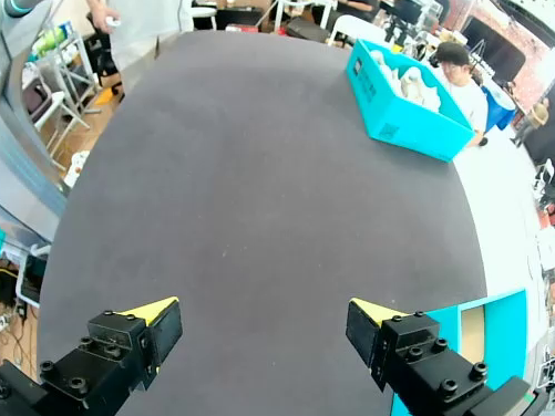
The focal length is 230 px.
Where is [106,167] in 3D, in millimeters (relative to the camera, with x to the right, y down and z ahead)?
(-344, -87, 377)

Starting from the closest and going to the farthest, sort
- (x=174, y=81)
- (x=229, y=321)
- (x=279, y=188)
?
(x=229, y=321), (x=279, y=188), (x=174, y=81)

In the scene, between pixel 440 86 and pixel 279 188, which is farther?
pixel 440 86

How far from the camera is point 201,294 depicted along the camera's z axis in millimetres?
307

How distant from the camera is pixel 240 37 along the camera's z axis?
72.7 centimetres

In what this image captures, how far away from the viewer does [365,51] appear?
53.0cm

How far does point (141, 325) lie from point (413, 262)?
45.1cm

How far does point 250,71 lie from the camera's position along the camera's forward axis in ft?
1.946

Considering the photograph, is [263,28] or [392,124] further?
[263,28]

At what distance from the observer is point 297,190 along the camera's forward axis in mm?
416

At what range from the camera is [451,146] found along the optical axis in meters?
0.500

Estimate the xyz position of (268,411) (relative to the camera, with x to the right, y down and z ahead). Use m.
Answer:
(-0.008, 0.289, 0.239)

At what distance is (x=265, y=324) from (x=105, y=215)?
32.9 cm

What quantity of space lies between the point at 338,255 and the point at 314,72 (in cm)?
57.4

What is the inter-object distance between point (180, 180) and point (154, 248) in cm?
13.0

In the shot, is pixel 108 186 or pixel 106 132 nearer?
pixel 108 186

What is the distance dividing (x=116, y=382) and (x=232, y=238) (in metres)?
0.313

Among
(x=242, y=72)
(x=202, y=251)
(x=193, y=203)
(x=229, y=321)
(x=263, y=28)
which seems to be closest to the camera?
(x=229, y=321)

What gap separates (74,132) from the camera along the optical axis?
131.2 cm

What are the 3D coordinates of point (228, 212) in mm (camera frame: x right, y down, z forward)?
(-79, 8, 375)

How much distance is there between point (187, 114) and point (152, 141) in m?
0.104

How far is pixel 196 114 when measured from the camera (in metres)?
0.474

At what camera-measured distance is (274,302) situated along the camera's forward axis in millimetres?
320
